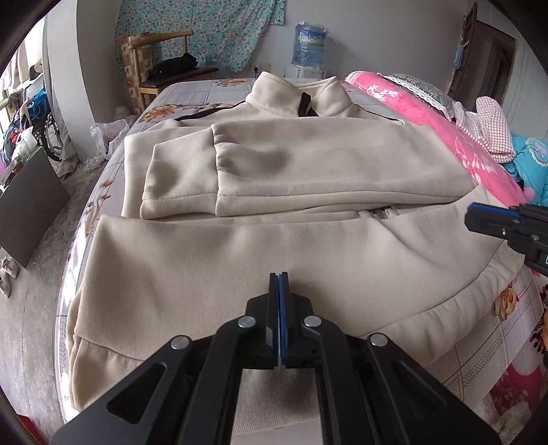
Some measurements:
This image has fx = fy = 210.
Prompt: Give me the range from the camera to point (267, 335). Report lengths in centimetres. Answer in JSON.
Response: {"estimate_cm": 7.4}

Prompt: Looking at this photo, would you say point (349, 71) is nearer to the camera than point (426, 233)? Answer in JSON.
Response: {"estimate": false}

Prompt: If I'm looking through this camera, how far away is point (271, 51) in centimetres? Answer in JSON.
Response: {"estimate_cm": 124.8}

Prompt: camera to point (360, 300) distance pls
Report lengths in centimetres. Answer in JSON.
Response: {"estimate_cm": 11.5}

Prompt: please estimate depth for point (116, 142)
Report lengths in centimetres. Answer in JSON.
Response: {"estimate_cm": 89.2}

Prompt: What is the distance between the camera and point (404, 313) in centimetres? Answer in JSON.
Response: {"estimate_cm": 10.9}

